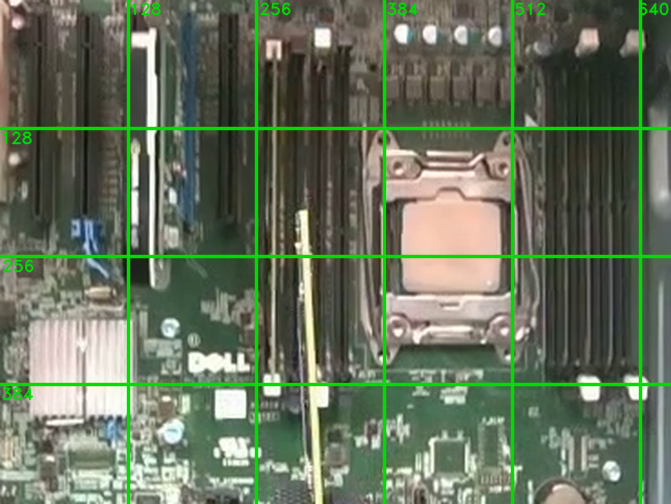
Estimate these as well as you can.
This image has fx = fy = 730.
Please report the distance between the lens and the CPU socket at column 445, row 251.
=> About 317 mm.
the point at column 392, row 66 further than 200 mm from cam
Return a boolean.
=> True
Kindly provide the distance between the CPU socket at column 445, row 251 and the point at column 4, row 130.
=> About 196 mm.
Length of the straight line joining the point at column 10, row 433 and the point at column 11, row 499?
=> About 28 mm.
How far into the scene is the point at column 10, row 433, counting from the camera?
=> About 302 mm.
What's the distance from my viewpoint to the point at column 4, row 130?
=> About 296 mm.
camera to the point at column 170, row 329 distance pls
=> About 310 mm.
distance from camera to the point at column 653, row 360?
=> About 330 mm.
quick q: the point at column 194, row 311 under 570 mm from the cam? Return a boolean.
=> True
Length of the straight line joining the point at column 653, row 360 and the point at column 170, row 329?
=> About 213 mm.
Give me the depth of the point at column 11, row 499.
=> About 301 mm.
